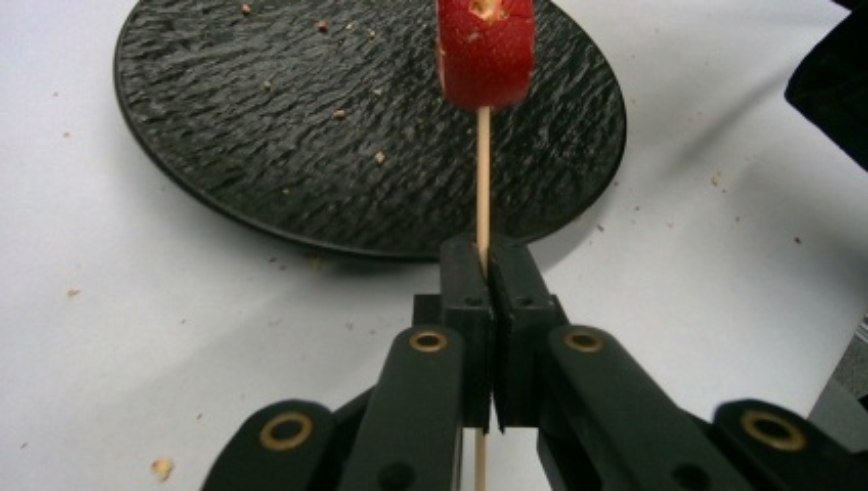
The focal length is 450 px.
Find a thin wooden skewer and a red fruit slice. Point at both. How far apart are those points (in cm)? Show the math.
Thin wooden skewer: at (484, 252), depth ≈ 9.8 cm
Red fruit slice: at (486, 27), depth ≈ 8.3 cm
Difference in the image plane ≈ 4.2 cm
Depth difference = 9.8 - 8.3 = 1.5 cm
Total distance = √(difference in the image plane² + depth difference²) = √(4.2² + 1.5²) = 4.5 cm
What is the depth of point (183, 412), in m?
0.12
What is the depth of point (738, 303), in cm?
17.6
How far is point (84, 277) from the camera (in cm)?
13.7
